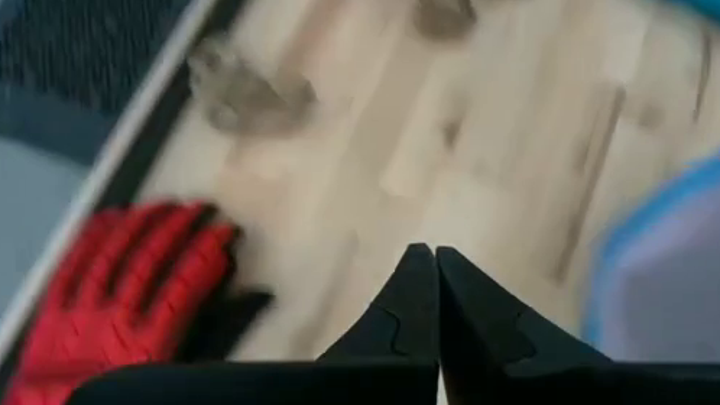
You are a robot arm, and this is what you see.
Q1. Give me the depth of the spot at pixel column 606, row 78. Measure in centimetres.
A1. Roughly 42.4 centimeters

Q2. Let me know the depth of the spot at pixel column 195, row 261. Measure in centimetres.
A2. Roughly 33.2 centimeters

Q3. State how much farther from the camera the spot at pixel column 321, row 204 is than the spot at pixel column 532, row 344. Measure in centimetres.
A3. Roughly 34.6 centimeters

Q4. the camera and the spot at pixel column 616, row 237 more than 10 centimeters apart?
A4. Yes

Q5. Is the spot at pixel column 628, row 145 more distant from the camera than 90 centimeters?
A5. No

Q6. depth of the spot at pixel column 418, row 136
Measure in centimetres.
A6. Roughly 41.6 centimeters

